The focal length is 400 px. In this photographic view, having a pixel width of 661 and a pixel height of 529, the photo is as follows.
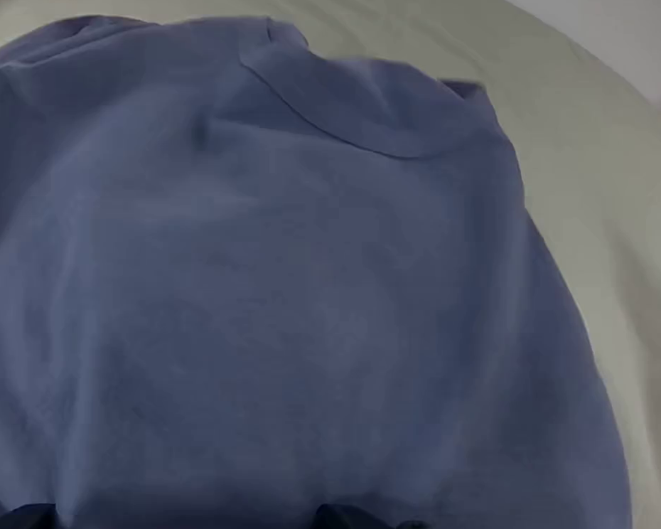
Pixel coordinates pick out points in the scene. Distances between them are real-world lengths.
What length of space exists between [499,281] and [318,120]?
0.121m

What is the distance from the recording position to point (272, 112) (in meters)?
0.206

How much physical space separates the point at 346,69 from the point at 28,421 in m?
0.247

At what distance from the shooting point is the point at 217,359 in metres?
0.126

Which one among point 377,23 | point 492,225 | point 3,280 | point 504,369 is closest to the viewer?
point 3,280

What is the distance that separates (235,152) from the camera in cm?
18.0

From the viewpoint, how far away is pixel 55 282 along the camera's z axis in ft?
0.407

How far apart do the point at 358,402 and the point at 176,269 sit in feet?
0.266

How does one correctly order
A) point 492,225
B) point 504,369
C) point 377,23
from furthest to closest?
1. point 377,23
2. point 492,225
3. point 504,369

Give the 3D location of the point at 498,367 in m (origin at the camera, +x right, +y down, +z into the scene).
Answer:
(0.079, 0.042, 0.175)

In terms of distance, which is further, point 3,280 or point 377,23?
point 377,23

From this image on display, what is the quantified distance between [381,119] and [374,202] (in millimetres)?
66

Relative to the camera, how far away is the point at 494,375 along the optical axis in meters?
0.172

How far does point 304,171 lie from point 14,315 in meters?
0.138

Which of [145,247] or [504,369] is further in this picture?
[504,369]

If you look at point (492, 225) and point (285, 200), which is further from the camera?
point (492, 225)

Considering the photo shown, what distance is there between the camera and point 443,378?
0.164 meters

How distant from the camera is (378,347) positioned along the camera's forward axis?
0.156 m

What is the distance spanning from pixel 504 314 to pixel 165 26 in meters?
0.248

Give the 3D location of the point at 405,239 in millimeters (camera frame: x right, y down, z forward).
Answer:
(35, -12, 188)

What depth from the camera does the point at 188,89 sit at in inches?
7.67

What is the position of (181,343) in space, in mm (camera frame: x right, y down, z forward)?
(-48, 25, 122)

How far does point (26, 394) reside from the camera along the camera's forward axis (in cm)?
10.6
